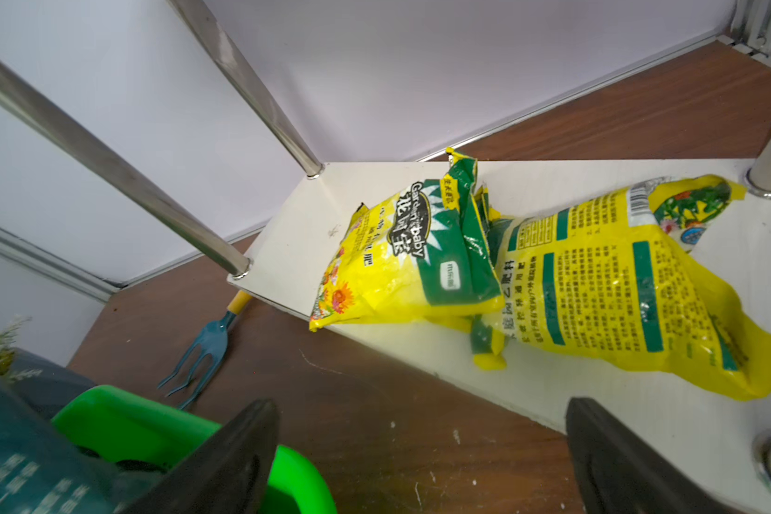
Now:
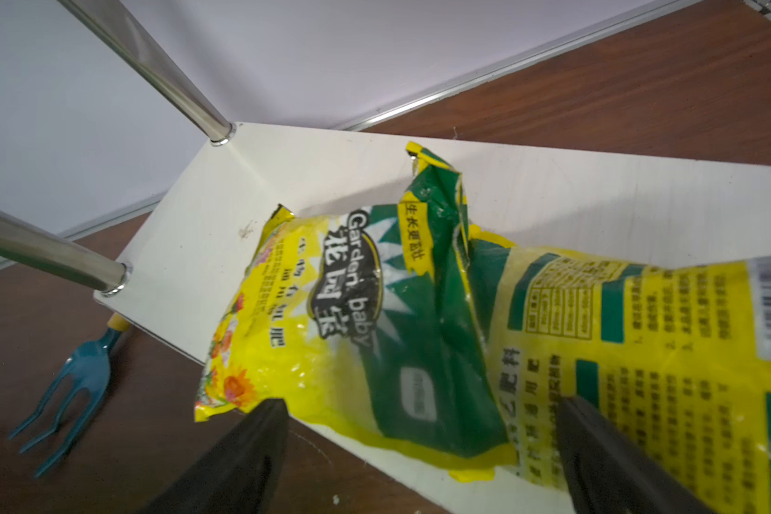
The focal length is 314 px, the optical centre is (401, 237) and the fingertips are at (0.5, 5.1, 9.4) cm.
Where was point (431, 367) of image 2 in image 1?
[458, 258]
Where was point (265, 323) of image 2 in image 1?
[360, 254]
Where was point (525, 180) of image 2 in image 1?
[535, 182]
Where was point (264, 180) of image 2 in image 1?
[345, 198]
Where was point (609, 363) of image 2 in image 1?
[559, 250]
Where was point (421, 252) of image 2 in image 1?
[452, 200]
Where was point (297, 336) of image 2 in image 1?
[380, 256]
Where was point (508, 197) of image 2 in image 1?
[522, 195]
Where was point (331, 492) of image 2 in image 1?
[391, 418]
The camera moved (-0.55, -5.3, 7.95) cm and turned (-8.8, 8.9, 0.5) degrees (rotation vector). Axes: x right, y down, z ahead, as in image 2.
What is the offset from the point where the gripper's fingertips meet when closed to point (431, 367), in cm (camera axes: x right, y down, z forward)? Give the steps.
In image 1: (458, 258)
Lens distortion: small
Without the rotation = (458, 258) rotated by (8.8, -8.9, -0.5) degrees = (409, 209)
Disparity in y = 209 − 367 = -158 px
Pixels from centre = 209 − 237 = -28 px
Depth = (focal length × move down − pixels from centre × move ahead) / disparity = (314 × (-5.3) − (-28) × 7.95) / (-158) = (-1664.2 − (-222.6)) / (-158) = -1441.6 / (-158) = 9.1 cm
Right of the camera ≈ 0.9 cm
Down from the camera ≈ 3.5 cm
Offset = (right, down, depth) − fingertips = (0.9, 3.5, 9.1) − (0.5, 5.1, 9.4) = (0.4, -1.6, -0.3) cm
If I closed now, would that point be between the fingertips? maybe
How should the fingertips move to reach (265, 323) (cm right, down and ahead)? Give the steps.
In image 1: (360, 254)
Lens distortion: small
Without the rotation = (360, 254) rotated by (8.8, -8.9, -0.5) degrees = (309, 206)
Disparity in y = 206 − 323 = -117 px
Pixels from centre = 206 − 237 = -31 px
Depth = (focal length × move down − pixels from centre × move ahead) / disparity = (314 × (-5.3) − (-31) × 7.95) / (-117) = (-1664.2 − (-246.45)) / (-117) = -1417.75 / (-117) = 12.1 cm
Right of the camera ≈ -5.3 cm
Down from the camera ≈ 3.1 cm
Offset = (right, down, depth) − fingertips = (-5.3, 3.1, 12.1) − (0.5, 5.1, 9.4) = (-5.8, -2.0, 2.7) cm
If I closed now, would that point be between the fingertips? no
